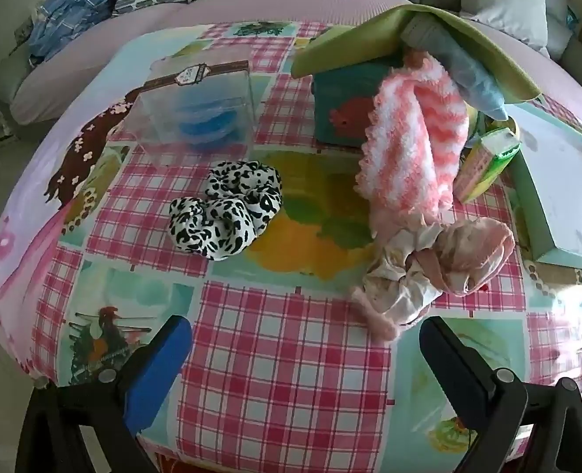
The spot at pixel (263,30) sits 348 mm from the camera.
Looking through the camera, the spot at pixel (298,369) is about 142 mm away.
Along the camera's viewing axis, the spot at pixel (490,269) is 120 mm out.
The distance between the camera and the spot at pixel (393,296) comes out to 140 mm.
